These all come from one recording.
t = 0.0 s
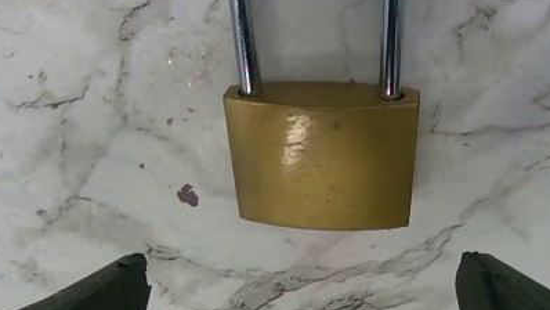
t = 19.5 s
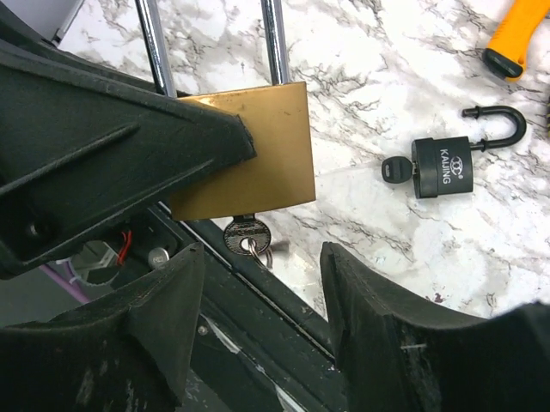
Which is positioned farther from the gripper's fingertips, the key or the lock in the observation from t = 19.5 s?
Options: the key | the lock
the lock
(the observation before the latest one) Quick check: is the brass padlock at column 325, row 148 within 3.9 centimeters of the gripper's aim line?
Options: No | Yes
Yes
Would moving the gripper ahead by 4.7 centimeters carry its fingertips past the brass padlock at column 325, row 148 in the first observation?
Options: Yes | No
Yes
